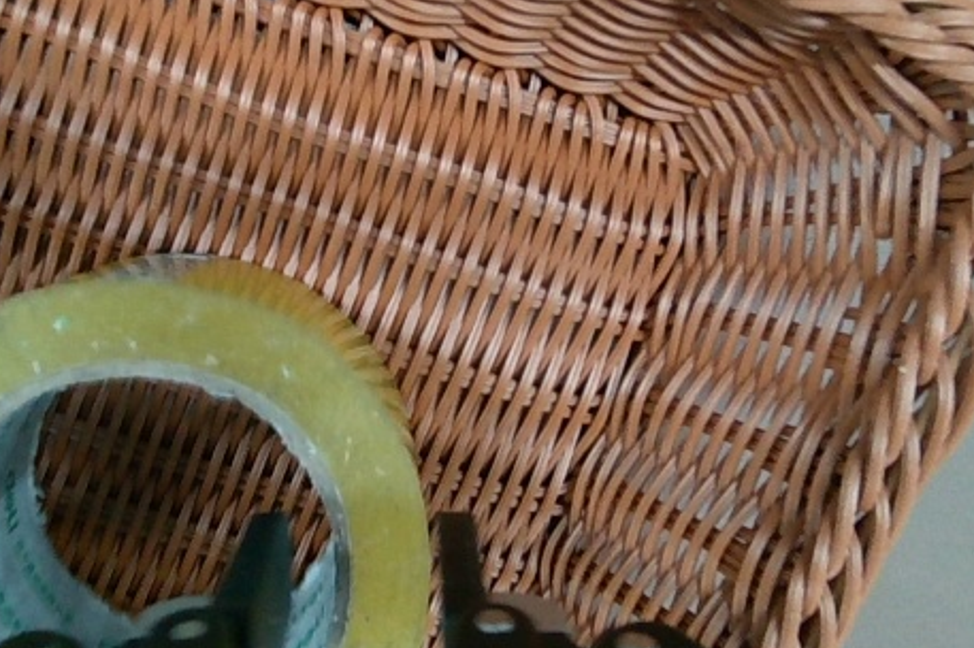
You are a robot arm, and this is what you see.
- L/R of the core at x=3, y=533 w.r.t. gripper: Left
- remaining end effector advance to the core at x=3, y=533: 2.0 cm
